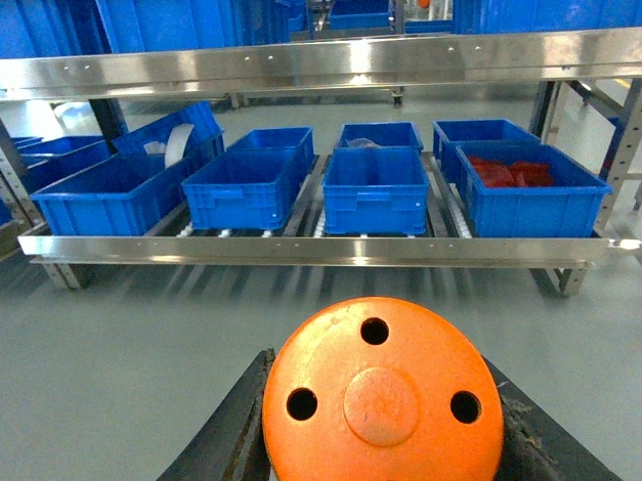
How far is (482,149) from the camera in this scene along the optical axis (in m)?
1.564

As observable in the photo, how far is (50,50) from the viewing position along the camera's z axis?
106.6cm

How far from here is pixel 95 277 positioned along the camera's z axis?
6.009ft

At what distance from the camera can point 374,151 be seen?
1.599 meters

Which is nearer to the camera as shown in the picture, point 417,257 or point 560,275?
point 417,257

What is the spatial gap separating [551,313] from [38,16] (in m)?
1.760

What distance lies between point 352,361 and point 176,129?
1774 millimetres

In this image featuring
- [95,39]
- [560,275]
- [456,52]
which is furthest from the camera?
[560,275]

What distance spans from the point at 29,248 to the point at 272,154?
934 mm

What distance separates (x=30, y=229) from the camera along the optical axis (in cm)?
156.4

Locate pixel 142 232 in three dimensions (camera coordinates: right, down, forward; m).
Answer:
(-0.597, -0.025, 1.379)

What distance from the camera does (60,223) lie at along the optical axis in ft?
4.530

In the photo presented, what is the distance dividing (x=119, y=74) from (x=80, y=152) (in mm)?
1091

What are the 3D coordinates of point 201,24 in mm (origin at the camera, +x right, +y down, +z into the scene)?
(-279, -506, 965)

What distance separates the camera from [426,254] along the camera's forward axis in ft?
4.083

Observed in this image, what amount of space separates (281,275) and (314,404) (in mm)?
1662

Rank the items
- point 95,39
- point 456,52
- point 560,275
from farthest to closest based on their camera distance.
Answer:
1. point 560,275
2. point 95,39
3. point 456,52

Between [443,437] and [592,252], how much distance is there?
1371mm

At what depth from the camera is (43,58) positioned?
103.1 centimetres

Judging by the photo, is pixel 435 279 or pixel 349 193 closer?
pixel 349 193

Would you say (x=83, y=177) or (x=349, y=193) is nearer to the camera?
(x=349, y=193)

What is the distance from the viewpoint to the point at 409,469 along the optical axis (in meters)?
0.063

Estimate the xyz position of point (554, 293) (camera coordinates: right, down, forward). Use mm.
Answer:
(872, 198, 1510)
